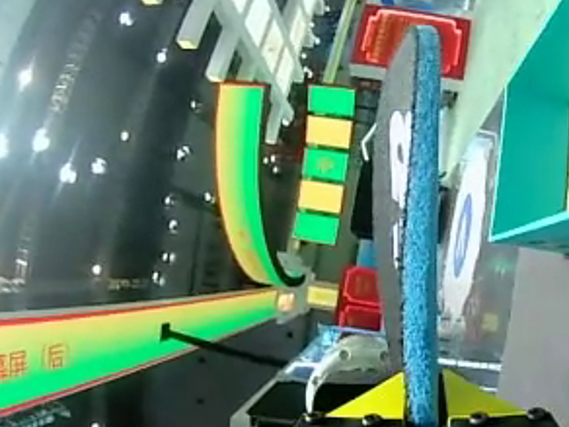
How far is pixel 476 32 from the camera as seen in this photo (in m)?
6.188

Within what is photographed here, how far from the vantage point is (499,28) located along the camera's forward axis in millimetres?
4593

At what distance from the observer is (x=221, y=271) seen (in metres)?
8.786

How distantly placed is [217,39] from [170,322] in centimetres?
534.5

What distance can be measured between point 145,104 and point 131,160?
93.4cm

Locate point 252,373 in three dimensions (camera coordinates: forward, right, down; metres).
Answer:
(8.007, -0.809, 3.170)

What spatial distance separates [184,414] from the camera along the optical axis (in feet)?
25.055

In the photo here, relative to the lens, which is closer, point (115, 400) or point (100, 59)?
point (100, 59)

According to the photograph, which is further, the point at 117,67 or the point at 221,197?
the point at 221,197

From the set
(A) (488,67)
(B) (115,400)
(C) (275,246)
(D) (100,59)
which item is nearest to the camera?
(A) (488,67)

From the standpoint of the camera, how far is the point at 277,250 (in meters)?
8.551

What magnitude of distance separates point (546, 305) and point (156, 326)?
24.535ft

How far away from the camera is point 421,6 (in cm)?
689.1

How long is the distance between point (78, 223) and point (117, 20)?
302.5 centimetres

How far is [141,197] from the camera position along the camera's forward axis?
270.55 inches

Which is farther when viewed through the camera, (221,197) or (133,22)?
(221,197)

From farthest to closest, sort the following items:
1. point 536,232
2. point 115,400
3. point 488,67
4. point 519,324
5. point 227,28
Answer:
point 227,28
point 115,400
point 488,67
point 519,324
point 536,232

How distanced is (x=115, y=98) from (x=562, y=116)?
6.500m

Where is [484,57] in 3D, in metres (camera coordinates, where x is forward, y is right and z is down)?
(5.321, 2.818, -2.389)

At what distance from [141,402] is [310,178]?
5.748 m

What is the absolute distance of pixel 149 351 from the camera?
7.136 m

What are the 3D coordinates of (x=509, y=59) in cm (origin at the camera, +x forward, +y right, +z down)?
(396.6, 243.7, -181.8)

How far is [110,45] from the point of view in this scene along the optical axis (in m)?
5.641
